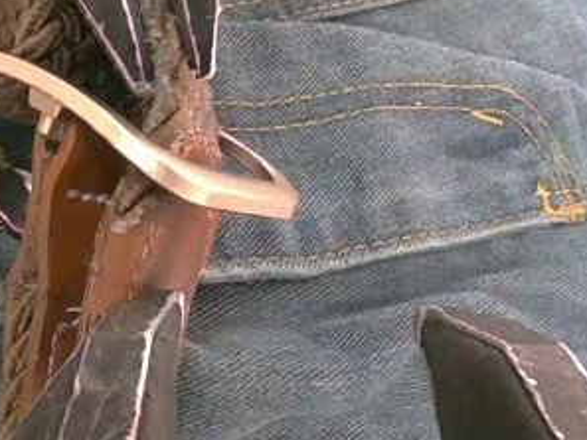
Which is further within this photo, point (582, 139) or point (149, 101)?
point (582, 139)

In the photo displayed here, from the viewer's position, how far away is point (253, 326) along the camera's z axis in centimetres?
16.9

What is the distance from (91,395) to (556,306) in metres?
0.164

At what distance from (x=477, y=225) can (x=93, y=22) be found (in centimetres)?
13.2

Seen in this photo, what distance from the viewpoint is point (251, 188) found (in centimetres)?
11.1

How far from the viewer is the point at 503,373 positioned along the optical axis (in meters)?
0.079

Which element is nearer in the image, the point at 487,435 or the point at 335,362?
the point at 487,435

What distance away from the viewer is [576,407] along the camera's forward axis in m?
0.073

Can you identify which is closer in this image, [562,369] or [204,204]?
[562,369]

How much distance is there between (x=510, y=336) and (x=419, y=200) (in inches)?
4.59

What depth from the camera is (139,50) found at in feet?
0.332

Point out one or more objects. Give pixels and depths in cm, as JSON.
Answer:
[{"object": "buckle", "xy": [141, 139], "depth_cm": 10.3}]

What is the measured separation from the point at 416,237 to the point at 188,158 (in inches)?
3.94

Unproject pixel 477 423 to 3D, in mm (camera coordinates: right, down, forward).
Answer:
(20, 22, 85)

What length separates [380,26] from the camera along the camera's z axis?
0.719ft

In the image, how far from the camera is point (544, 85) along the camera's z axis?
238 millimetres

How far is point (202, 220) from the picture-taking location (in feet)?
0.372

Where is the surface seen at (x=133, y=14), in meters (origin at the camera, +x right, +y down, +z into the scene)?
(-0.021, -0.026, 0.100)
